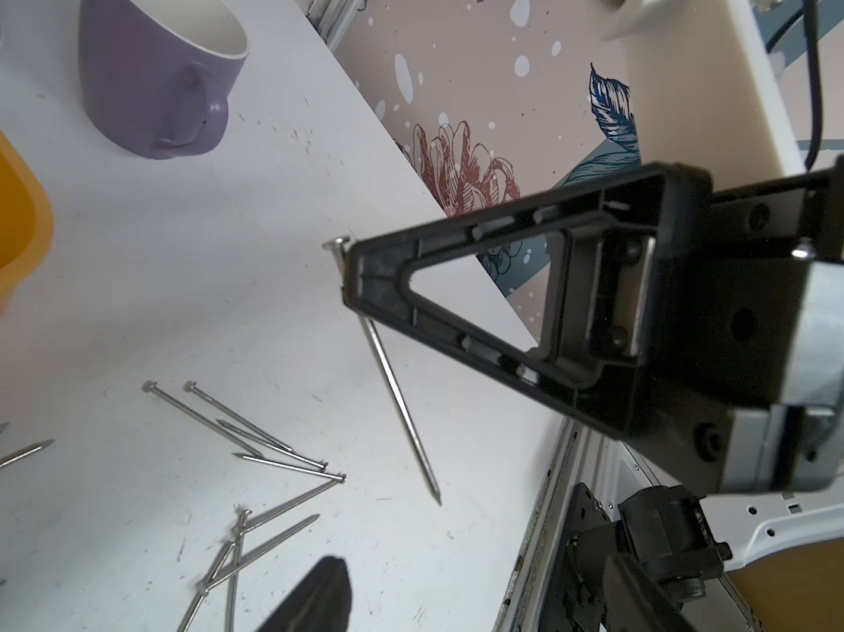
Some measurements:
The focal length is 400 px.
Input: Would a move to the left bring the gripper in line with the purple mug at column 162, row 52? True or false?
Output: true
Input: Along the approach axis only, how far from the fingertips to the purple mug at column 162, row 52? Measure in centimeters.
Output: 22.7 centimeters
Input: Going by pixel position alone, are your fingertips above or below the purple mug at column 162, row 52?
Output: below
